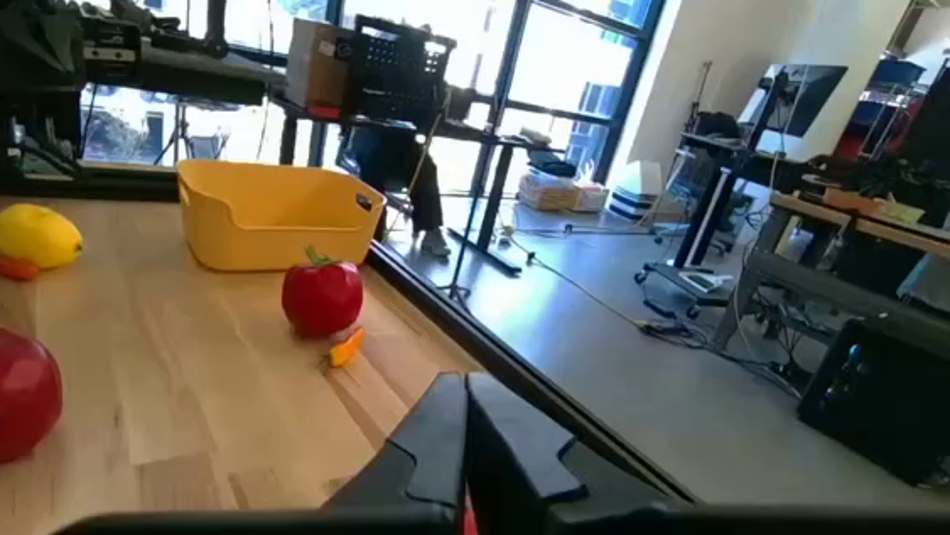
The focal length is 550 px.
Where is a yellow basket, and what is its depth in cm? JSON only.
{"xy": [262, 210], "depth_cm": 64.7}
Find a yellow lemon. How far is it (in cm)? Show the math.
Position in the image: (32, 233)
Endpoints: (27, 259), (45, 208)
Size in pixels = √((45 − 27)² + (259 − 208)²) = 54 px
Physical size ≈ 4.6 cm
Distance = focal length × physical size / size in pixels = 550 × 4.6 / 54 = 46.9 cm
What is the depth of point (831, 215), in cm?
228.3
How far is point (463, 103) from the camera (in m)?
2.939
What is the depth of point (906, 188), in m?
2.268
